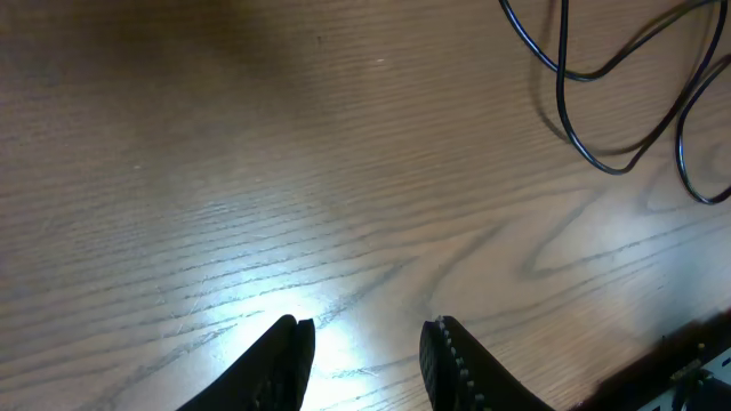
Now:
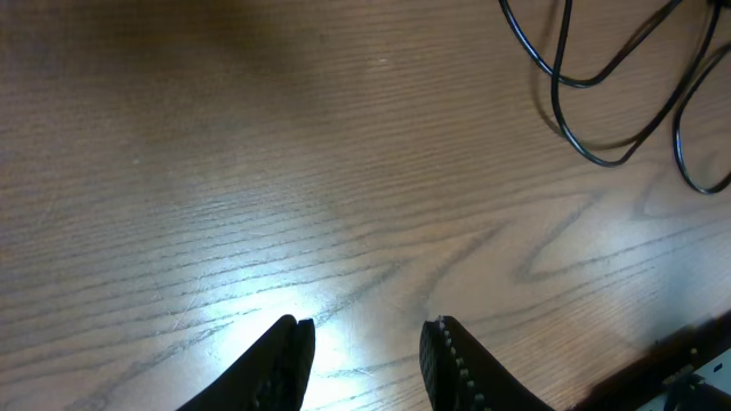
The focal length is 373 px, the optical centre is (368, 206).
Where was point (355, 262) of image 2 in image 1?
[357, 262]
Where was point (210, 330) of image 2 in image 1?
[214, 333]
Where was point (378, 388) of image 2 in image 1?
[383, 388]
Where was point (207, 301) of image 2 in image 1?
[210, 304]
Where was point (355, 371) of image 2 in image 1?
[360, 371]
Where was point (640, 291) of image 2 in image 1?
[645, 286]
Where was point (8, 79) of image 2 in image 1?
[9, 88]
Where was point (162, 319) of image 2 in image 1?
[166, 322]
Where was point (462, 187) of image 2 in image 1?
[463, 185]
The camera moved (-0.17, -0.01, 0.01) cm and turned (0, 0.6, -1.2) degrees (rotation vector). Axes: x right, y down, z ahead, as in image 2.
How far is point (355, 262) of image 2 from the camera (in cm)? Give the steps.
Match in image 1: (357, 262)
Lens distortion: small
With the camera's turn undone = (357, 262) rotated by (0, -0.6, 1.2) degrees = (352, 262)
Disparity in x = 352 - 355 = -3 px, too small to triangulate
Estimated depth: about 23.6 cm
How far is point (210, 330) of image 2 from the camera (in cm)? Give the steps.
Match in image 1: (214, 333)
Lens distortion: small
With the camera's turn undone = (214, 333) rotated by (0, -0.6, 1.2) degrees = (207, 330)
Disparity in x = 207 - 210 = -3 px, too small to triangulate
Estimated depth: about 20.8 cm
